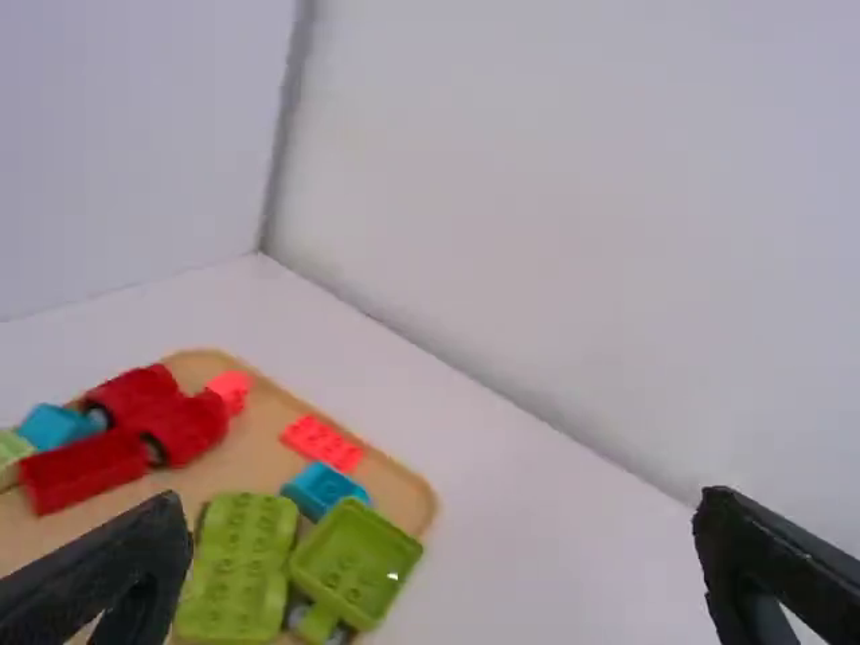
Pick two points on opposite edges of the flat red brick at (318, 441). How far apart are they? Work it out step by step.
Actual size ≈ 6.7 cm
Edge pixels: (289, 425), (359, 464)
Size in pixels = √((359 - 289)² + (464 - 425)²) = 80 px
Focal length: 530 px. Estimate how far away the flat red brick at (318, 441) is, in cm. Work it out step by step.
Distance from the camera = focal length · actual size / size in pixels = 530 · 6.7 / 80 = 44.4 cm
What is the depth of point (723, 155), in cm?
44.9
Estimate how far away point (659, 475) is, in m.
0.568
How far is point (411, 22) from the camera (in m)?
0.530
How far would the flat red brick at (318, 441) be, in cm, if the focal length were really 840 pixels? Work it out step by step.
Distance from the camera = focal length · actual size / size in pixels = 840 · 6.7 / 80 = 70.3 cm
